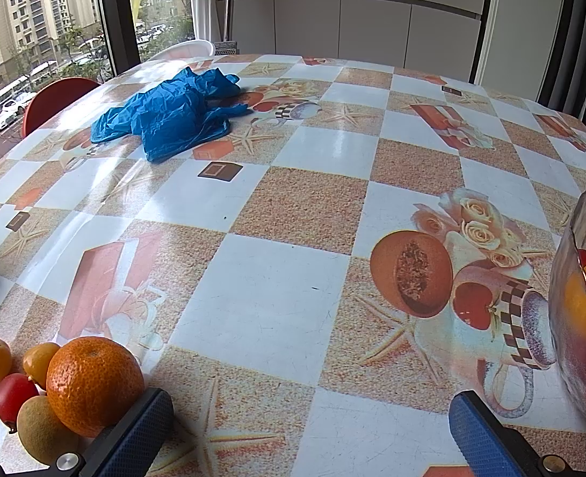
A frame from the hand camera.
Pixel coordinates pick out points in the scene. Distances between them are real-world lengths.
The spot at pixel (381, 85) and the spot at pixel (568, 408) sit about 35.4 centimeters from each other.
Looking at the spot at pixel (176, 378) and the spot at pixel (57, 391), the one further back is the spot at pixel (176, 378).
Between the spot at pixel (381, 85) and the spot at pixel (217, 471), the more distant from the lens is the spot at pixel (381, 85).
